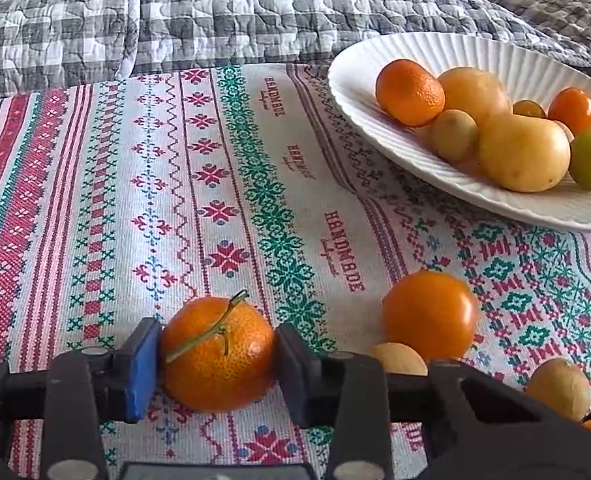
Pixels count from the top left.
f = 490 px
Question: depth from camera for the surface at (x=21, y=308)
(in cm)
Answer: 16.8 cm

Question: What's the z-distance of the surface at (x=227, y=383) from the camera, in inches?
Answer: 5.2 in

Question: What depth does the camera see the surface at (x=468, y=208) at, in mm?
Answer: 232 mm

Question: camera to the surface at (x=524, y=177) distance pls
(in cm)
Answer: 22.0 cm

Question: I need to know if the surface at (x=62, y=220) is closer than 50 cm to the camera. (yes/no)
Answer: yes

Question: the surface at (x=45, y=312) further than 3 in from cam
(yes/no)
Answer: yes

